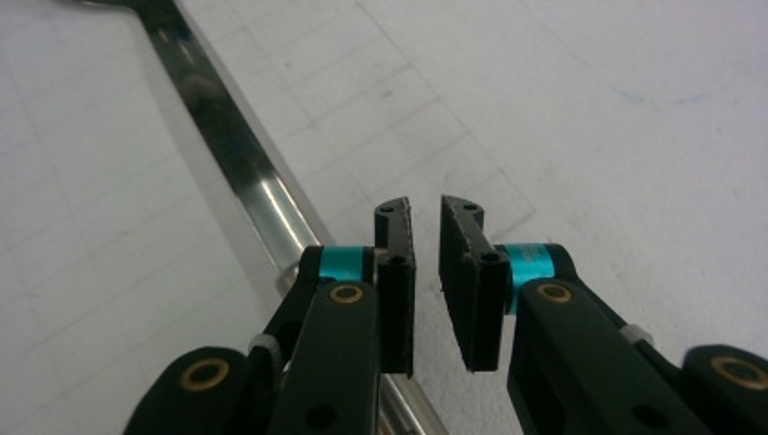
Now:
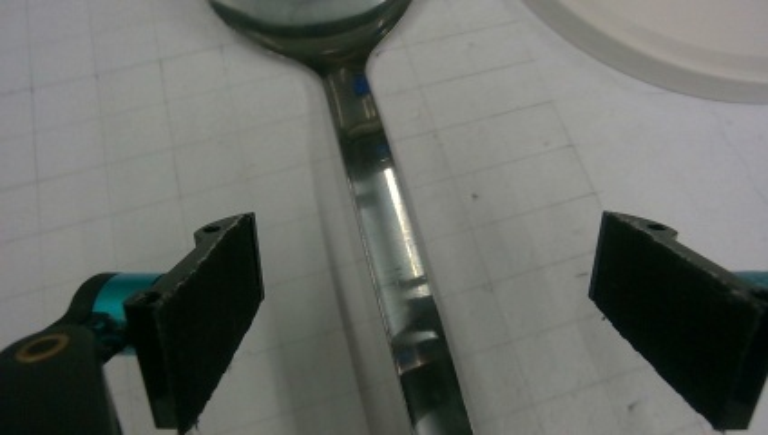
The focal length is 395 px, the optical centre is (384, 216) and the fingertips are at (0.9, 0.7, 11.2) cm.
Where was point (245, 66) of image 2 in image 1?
[71, 23]
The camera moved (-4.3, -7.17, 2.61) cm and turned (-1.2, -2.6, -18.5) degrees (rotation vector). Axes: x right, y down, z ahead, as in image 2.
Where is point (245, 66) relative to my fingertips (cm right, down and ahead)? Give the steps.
Same point in image 1: (71, 23)
Lens distortion: small
Without the rotation = (71, 23) rotated by (1.2, 2.6, 18.5) degrees = (171, -67)
Parallax in y = -67 − 66 = -133 px
Pixels from centre = -67 − 216 = -283 px
Depth = (focal length × move down − pixels from centre × move ahead) / parallax = (395 × (-7.17) − (-283) × 2.61) / (-133) = (-2832.15 − (-738.63)) / (-133) = -2093.52 / (-133) = 15.7 cm
Right of the camera = (x − centre x) × depth / focal length = (245 − 384) × 15.7 / 395 = -5.5 cm
Down from the camera = (y − centre y) × depth / focal length = (66 − 216) × 15.7 / 395 = -6.0 cm
Offset = (right, down, depth) − fingertips = (-5.5, -6.0, 15.7) − (0.9, 0.7, 11.2) = (-6.4, -6.7, 4.5) cm
Would the fingertips close on that exact spot? no
